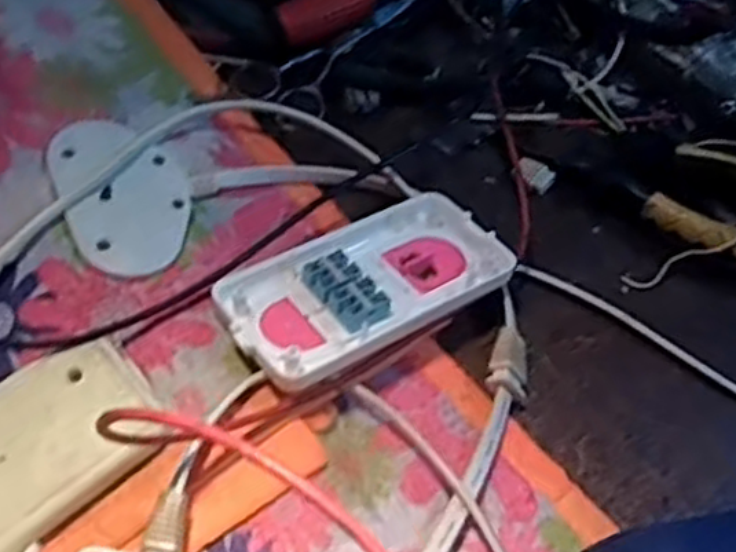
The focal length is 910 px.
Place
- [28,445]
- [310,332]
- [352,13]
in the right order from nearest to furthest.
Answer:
[28,445]
[310,332]
[352,13]

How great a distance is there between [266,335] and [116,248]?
73mm

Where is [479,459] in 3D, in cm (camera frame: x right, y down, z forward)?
(4.5, 7.4, 36.7)

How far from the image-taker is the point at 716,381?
403 millimetres

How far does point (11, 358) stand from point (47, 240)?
0.052 metres

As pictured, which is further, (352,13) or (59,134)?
(352,13)

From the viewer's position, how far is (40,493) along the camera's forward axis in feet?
1.058

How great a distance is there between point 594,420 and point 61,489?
21.8 centimetres

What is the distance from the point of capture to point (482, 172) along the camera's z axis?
459 millimetres

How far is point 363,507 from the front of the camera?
350 mm

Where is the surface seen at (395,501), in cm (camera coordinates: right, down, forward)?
(1.1, 8.9, 35.7)

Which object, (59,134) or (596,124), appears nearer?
(59,134)

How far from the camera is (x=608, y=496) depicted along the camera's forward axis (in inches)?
14.76

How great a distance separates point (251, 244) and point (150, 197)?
0.157ft

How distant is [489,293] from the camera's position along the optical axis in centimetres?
40.9

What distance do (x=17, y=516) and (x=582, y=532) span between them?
21.3cm

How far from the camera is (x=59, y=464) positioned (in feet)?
1.073

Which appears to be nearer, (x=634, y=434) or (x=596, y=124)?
(x=634, y=434)

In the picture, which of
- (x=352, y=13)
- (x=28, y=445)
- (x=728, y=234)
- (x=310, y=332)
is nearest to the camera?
(x=28, y=445)

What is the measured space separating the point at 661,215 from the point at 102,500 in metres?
0.277

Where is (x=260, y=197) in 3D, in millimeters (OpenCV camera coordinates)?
(-50, -36, 424)

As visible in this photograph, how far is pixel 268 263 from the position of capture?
0.388 meters

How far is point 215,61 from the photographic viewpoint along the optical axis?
1.580ft
